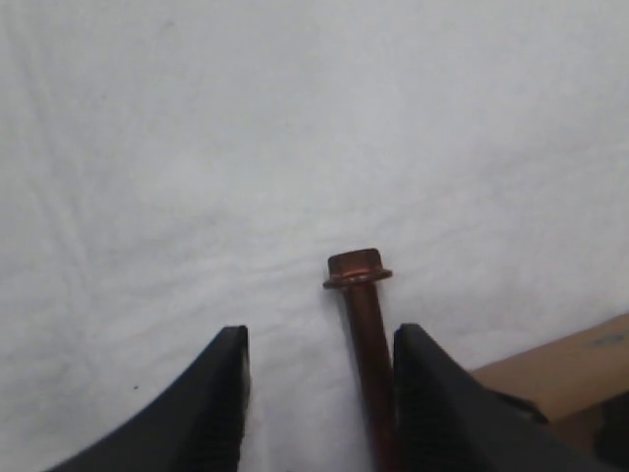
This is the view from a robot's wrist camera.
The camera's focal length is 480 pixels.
**Question:** Determine whether the rusty bolt @ (x=363, y=325) is positioned at a distance of less than 7.9 cm from the camera. Write 1 for yes and 0 for no.
**Answer:** 0

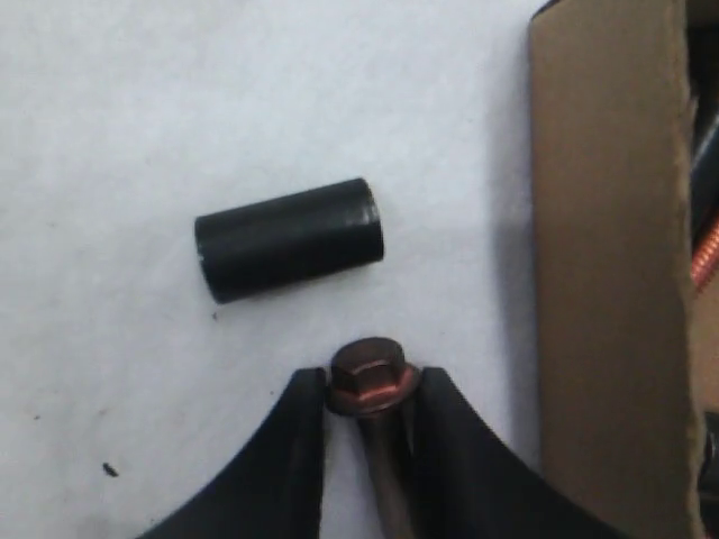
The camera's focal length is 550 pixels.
**Question:** Determine whether the cardboard box @ (x=607, y=225) is positioned at a distance of less than 20 cm from the camera. Write 1 for yes and 0 for no.
**Answer:** 1

